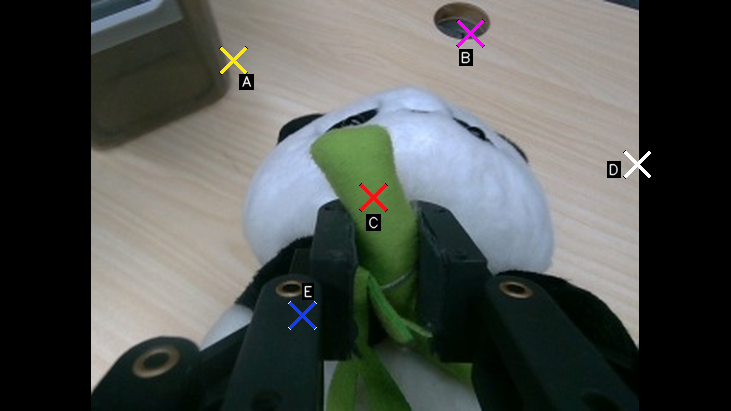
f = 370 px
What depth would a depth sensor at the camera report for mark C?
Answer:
~9.2 cm.
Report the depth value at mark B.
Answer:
~34.3 cm.
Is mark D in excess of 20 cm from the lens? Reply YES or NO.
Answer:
YES.
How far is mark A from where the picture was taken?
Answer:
~31.3 cm.
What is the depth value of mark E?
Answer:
~6.3 cm.
